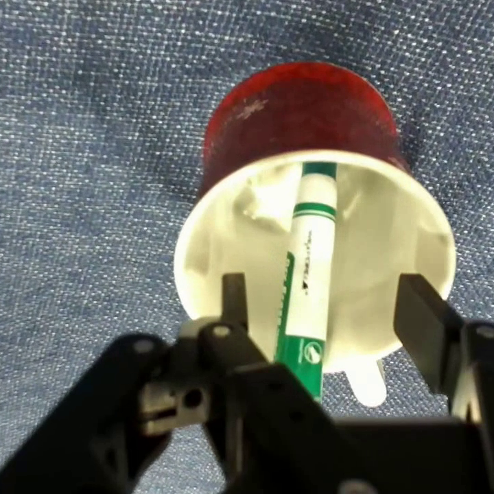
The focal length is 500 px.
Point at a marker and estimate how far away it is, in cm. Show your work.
Pixel: (302, 333)
Opposite edges: (285, 277), (330, 281)
Apparent size = √((330 − 285)² + (281 − 277)²) = 45 px
Physical size ≈ 1.5 cm
Depth = focal length × physical size ÷ apparent size = 500 × 1.5 ÷ 45 = 16.7 cm
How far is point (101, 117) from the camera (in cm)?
23.0
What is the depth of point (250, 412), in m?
0.091
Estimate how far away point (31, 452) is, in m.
0.085
